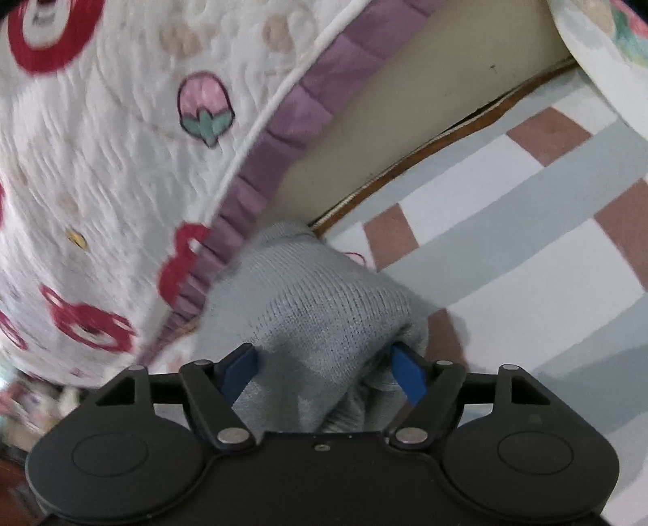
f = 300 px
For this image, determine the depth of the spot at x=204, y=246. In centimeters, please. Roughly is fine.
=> around 37 centimeters
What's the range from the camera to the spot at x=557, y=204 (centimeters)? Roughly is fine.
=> around 17 centimeters
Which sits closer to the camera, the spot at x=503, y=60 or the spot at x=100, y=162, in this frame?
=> the spot at x=503, y=60
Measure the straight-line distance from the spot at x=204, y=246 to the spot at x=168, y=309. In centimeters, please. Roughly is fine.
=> around 18 centimeters
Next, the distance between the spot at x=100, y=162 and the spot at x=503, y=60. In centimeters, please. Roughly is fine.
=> around 46 centimeters
